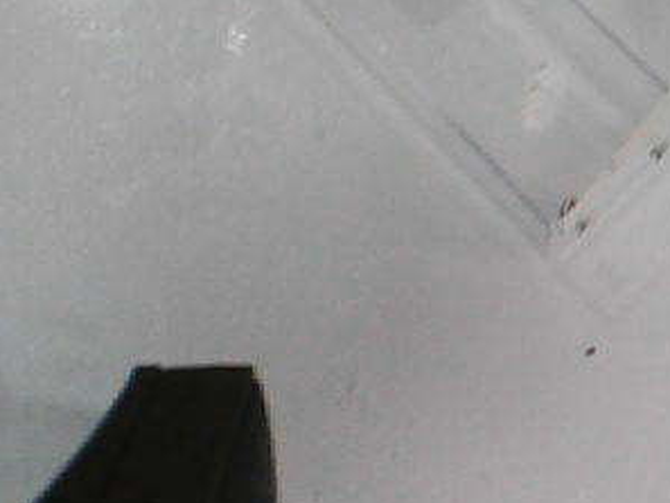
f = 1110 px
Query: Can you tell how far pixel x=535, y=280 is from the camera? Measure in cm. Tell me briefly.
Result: Roughly 33 cm.
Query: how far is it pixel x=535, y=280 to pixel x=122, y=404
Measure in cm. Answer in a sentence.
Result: The distance is about 23 cm.
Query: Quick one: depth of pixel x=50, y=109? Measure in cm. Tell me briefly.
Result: Roughly 36 cm from the viewpoint.
